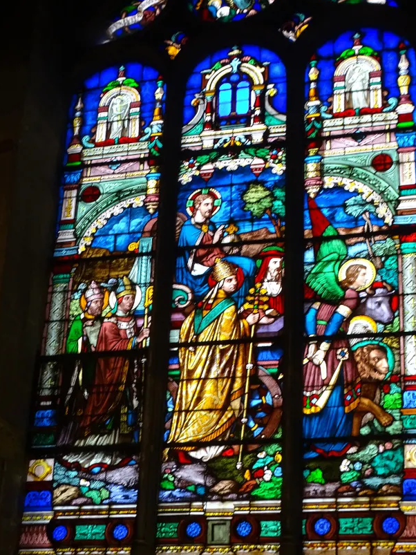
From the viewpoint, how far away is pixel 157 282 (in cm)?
918

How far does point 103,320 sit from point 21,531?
1611mm

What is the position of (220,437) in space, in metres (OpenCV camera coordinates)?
(0.08, 1.07, 8.57)

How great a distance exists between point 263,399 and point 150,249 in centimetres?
155

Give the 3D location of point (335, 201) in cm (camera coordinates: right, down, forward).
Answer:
(92, -55, 926)

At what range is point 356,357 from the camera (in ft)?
28.2

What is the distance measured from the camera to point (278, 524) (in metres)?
8.19

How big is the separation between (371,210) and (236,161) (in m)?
1.14

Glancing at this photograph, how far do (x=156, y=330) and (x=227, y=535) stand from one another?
1556mm

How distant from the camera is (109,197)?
9.83 metres

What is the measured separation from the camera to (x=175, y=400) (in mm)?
8799

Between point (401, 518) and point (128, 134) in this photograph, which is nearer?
point (401, 518)

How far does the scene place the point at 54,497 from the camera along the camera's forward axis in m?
8.74

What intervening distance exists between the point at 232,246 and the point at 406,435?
1.94 metres

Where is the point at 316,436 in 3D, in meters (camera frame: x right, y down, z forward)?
(0.71, 1.04, 8.42)

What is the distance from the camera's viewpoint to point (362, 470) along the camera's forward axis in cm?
822

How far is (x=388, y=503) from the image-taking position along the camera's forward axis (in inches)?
318

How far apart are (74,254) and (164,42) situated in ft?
6.60

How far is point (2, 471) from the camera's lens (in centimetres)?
851

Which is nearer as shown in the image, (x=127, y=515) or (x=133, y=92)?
(x=127, y=515)
